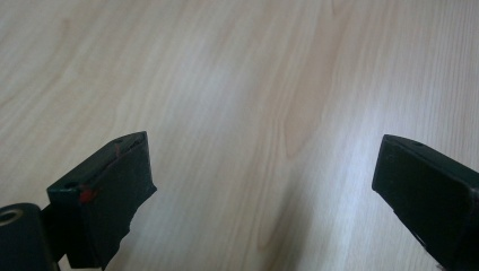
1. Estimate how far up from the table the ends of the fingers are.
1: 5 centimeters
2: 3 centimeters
1
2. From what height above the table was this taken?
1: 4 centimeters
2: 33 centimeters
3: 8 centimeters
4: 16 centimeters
4
